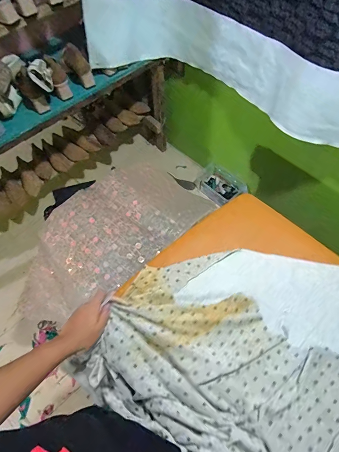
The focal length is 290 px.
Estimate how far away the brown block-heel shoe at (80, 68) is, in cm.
114.9
